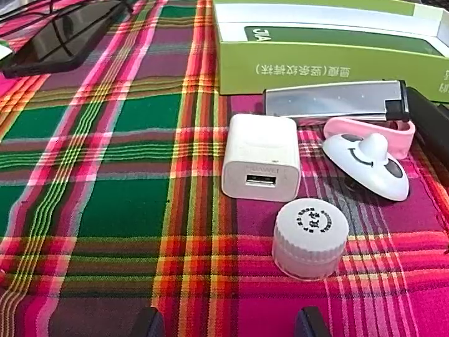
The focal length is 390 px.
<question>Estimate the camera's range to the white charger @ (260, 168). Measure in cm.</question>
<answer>From the lens, the white charger @ (260, 168) is about 15.6 centimetres away.</answer>
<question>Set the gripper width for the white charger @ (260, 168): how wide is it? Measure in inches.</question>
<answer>The breadth of the white charger @ (260, 168) is about 1.2 inches.</answer>
